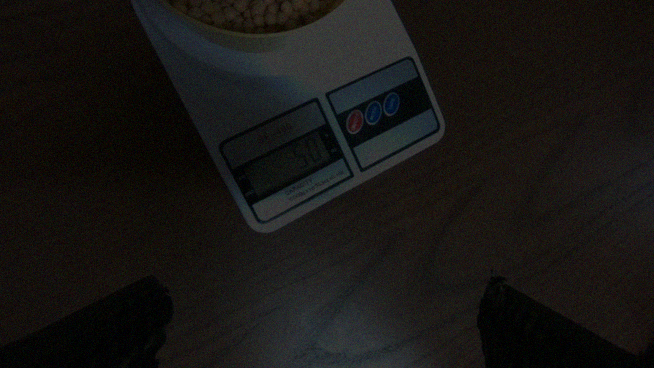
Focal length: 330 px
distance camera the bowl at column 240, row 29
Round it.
About 17 cm.
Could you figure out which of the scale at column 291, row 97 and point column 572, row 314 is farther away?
Point column 572, row 314.
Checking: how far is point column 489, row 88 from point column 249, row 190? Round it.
About 20 cm.
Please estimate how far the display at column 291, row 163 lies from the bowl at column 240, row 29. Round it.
About 8 cm.
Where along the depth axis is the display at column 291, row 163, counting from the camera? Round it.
About 21 cm.
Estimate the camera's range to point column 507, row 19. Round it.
About 27 cm.
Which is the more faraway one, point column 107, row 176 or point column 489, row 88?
Point column 489, row 88.
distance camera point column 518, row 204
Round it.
About 26 cm.
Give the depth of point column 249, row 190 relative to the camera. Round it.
About 20 cm.
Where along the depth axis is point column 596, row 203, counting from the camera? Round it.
About 28 cm.
